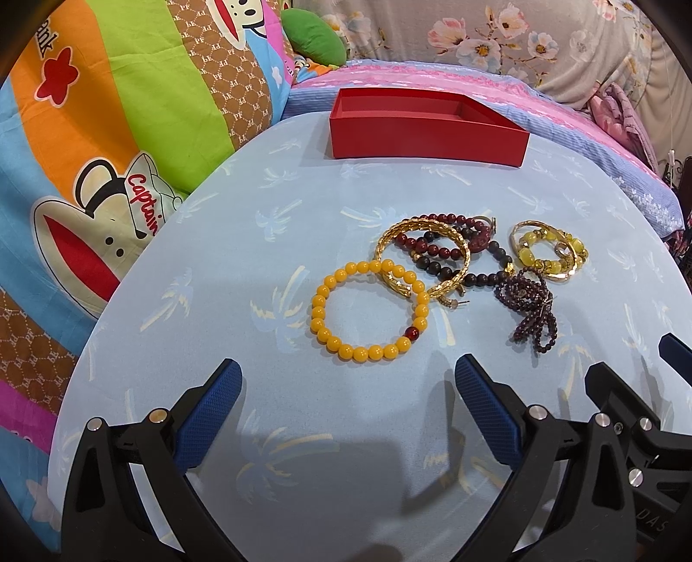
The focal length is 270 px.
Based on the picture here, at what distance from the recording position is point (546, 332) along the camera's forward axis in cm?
12.6

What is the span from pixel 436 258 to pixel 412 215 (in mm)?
47

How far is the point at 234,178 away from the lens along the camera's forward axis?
0.27 m

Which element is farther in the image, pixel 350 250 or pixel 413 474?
pixel 350 250

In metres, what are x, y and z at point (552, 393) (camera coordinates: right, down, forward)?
(0.111, 0.061, 0.102)

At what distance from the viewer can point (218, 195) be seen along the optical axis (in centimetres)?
24.6

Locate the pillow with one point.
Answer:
[129, 108]

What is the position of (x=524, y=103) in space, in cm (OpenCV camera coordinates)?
(52.3, -51.9, 51.4)

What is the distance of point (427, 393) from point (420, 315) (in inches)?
1.63

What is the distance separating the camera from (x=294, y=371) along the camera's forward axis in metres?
0.13

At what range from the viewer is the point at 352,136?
0.26 m

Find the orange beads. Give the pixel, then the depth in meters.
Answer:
(368, 309), 0.148 meters

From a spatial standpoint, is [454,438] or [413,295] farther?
[413,295]

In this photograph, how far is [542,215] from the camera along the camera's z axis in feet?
0.65

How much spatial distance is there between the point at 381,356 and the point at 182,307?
13.2 cm

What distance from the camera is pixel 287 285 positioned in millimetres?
162

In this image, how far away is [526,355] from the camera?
119 millimetres

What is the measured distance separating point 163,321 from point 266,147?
0.903ft

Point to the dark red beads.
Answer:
(434,249)

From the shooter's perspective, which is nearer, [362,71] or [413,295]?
[413,295]

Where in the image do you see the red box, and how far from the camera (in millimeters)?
(428,136), 251 millimeters
